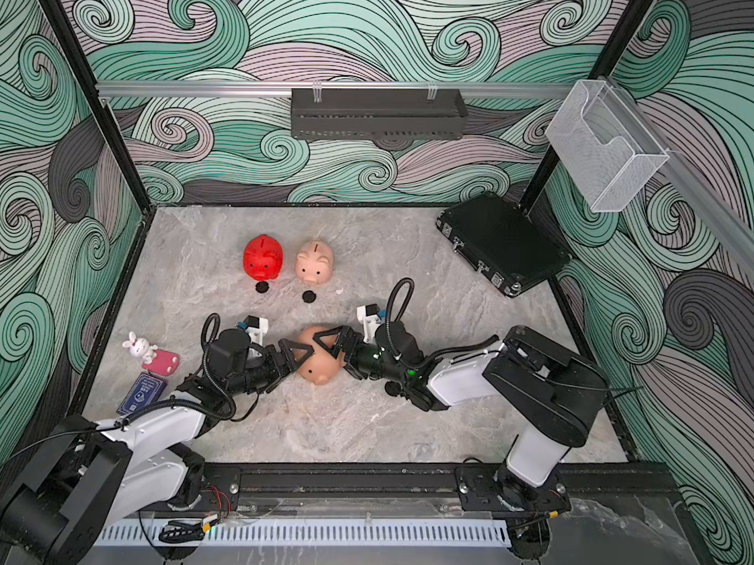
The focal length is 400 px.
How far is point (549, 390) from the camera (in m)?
0.47
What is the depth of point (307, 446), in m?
0.80
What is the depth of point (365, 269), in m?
1.09
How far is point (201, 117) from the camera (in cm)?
105.6
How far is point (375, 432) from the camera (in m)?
0.82
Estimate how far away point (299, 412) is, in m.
0.84
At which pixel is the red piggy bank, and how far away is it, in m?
(263, 257), 0.994 m
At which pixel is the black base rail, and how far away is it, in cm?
(430, 488), 76.0 cm
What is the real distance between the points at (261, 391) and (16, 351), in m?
0.47
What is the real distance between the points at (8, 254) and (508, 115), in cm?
116.7
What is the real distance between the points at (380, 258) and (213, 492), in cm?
66.3
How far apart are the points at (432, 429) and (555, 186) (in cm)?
76.8
